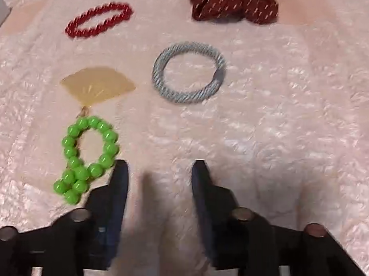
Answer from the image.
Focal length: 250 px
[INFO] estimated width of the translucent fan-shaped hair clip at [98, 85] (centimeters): 5
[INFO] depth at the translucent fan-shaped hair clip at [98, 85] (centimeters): 20
